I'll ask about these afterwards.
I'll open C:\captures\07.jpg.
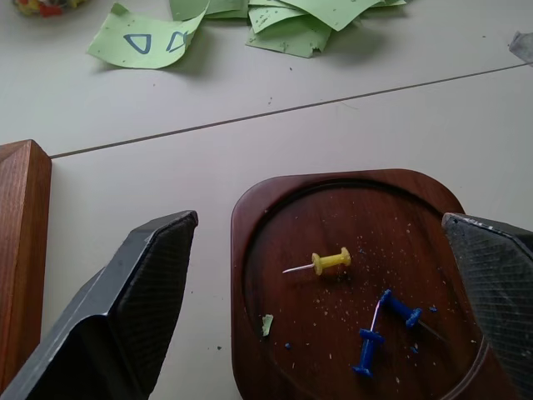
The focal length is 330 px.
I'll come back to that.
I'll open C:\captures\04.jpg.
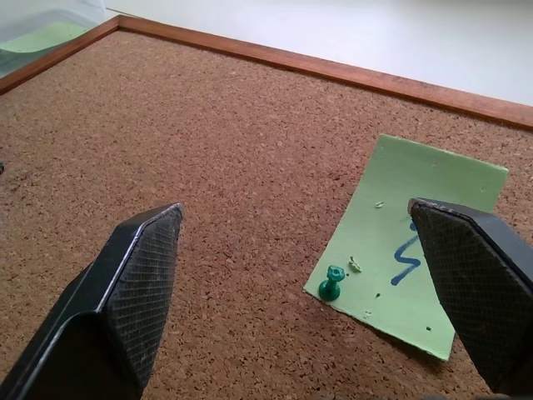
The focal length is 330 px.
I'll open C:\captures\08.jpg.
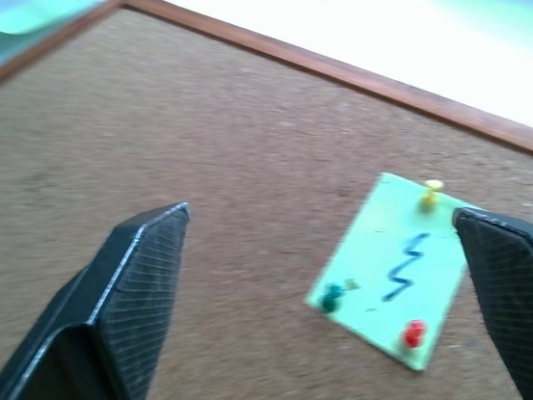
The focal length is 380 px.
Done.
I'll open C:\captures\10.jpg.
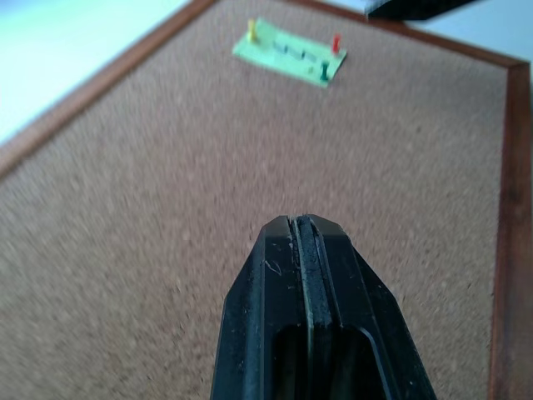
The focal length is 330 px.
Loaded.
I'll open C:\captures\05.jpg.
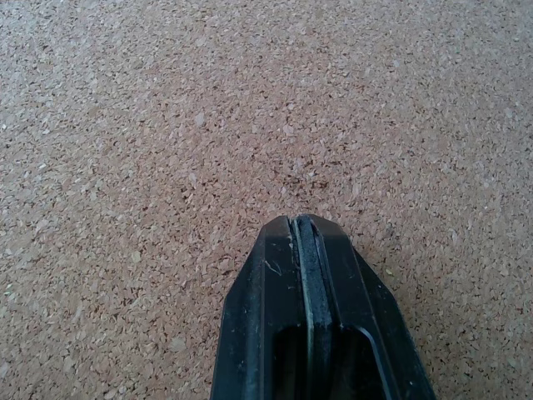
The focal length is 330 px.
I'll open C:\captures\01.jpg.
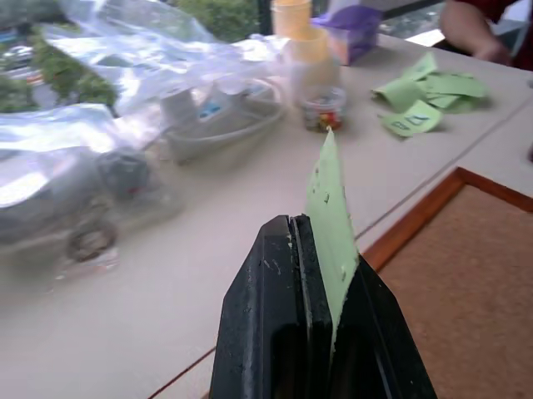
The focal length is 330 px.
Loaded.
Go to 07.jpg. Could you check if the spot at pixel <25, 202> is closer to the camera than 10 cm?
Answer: no
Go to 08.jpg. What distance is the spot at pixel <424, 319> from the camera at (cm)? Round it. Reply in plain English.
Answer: The camera sees the spot at pixel <424, 319> at a depth of 15 cm.
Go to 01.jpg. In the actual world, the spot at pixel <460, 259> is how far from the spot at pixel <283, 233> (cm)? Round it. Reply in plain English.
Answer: The distance of the spot at pixel <460, 259> from the spot at pixel <283, 233> is about 22 cm.
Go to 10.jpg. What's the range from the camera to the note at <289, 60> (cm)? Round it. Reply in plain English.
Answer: The note at <289, 60> appears at a camera distance of 26 cm.
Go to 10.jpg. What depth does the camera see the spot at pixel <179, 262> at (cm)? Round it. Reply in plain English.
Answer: The image puts the spot at pixel <179, 262> at a depth of 16 cm.
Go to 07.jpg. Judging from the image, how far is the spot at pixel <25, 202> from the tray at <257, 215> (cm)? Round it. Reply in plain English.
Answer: The direct distance between the spot at pixel <25, 202> and the tray at <257, 215> works out to 10 cm.
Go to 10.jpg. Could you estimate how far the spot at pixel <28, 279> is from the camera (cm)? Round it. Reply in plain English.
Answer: In camera coordinates, the spot at pixel <28, 279> has a depth of 15 cm.
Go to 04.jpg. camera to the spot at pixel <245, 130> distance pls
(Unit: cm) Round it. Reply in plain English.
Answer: The distance from the camera to the spot at pixel <245, 130> is 18 cm.
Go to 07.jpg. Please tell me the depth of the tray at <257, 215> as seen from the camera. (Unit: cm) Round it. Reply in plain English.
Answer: The tray at <257, 215> has a depth from the camera of 14 cm.
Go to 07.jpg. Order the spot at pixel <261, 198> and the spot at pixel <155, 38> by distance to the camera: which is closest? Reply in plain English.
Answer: For the spot at pixel <261, 198> versus the spot at pixel <155, 38>, closer to the camera is the spot at pixel <261, 198>.
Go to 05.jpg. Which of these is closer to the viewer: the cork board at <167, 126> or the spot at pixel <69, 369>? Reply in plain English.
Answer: Of the cork board at <167, 126> and the spot at pixel <69, 369>, the shallower in depth is the spot at pixel <69, 369>.
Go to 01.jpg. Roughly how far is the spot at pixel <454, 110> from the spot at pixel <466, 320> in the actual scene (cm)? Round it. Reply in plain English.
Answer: A string stretched from the spot at pixel <454, 110> to the spot at pixel <466, 320> would measure 33 cm.
